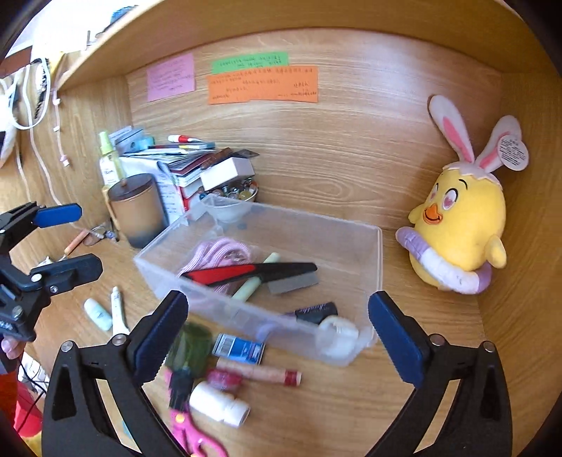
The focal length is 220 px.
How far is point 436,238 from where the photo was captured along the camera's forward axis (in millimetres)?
213

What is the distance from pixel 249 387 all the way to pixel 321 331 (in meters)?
0.100

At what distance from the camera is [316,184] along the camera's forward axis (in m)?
0.382

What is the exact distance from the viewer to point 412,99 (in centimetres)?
23.6

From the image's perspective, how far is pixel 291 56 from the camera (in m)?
0.260

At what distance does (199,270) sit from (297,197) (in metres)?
0.241

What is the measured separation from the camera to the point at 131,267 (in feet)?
1.000

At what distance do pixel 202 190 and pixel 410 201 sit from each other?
378 mm

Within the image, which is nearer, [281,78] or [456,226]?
[456,226]

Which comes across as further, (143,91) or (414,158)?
(143,91)

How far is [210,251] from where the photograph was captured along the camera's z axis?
29.5 cm

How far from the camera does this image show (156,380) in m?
0.167

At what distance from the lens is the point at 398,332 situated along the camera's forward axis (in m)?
0.070

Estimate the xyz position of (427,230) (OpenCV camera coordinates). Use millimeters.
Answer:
(194, -3, 229)

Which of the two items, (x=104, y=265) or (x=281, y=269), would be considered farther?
(x=104, y=265)

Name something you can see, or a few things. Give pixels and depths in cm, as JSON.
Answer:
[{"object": "white bandage roll", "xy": [339, 334], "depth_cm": 14.8}, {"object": "yellow chick plush", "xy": [460, 229], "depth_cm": 18.4}, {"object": "brown lidded jar", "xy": [135, 207], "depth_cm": 29.5}, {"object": "red-and-black comb", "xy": [246, 272], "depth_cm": 25.3}, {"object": "dark lipstick tube", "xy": [314, 311], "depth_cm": 21.4}, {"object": "green bottle", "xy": [188, 350], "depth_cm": 17.0}]

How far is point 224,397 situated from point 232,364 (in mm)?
40

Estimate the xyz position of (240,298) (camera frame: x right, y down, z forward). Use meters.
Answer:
(-0.043, 0.078, 0.249)
